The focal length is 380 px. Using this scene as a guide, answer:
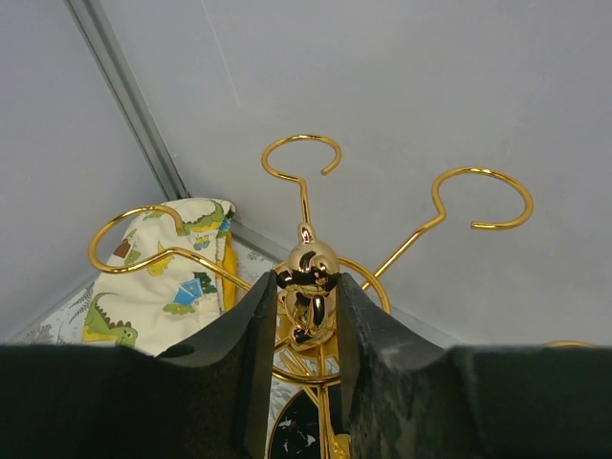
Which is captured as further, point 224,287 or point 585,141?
point 224,287

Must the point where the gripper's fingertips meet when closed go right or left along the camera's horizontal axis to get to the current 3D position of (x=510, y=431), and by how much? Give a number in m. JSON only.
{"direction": "right", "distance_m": 0.017}

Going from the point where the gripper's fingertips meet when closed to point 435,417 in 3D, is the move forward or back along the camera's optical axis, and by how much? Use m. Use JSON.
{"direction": "back", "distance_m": 0.108}

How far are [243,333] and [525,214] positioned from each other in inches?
10.77

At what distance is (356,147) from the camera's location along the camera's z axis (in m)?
0.354

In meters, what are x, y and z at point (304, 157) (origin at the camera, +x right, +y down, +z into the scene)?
(-0.005, -0.084, 0.412)

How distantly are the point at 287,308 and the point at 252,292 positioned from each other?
3.7 centimetres

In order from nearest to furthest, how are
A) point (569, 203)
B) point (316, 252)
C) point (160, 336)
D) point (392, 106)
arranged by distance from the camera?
point (316, 252)
point (569, 203)
point (392, 106)
point (160, 336)

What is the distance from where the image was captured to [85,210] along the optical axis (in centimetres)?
57.8

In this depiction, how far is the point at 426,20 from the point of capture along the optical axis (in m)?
0.239

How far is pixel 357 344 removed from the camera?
81mm

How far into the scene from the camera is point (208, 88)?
43.4 cm

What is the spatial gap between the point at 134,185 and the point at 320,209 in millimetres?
356

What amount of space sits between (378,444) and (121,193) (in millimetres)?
647

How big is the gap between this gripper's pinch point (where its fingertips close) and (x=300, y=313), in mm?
14

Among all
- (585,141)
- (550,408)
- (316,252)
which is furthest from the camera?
(585,141)

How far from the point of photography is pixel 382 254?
44.9 cm

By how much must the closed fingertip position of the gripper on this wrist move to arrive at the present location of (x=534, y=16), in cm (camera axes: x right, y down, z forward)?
(12.4, -13.8, 5.4)

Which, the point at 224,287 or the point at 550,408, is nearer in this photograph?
the point at 550,408

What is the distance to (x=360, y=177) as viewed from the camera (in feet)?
1.239

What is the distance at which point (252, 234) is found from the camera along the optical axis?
0.618m

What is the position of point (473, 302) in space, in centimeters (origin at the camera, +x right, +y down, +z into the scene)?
(17.8, 7.5, 40.4)

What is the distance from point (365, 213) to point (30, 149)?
0.442 m

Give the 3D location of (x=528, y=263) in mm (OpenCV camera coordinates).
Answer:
(189, 26, 321)

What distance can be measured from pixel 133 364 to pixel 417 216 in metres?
0.356

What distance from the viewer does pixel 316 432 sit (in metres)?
0.380

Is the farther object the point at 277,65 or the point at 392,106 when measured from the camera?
the point at 277,65
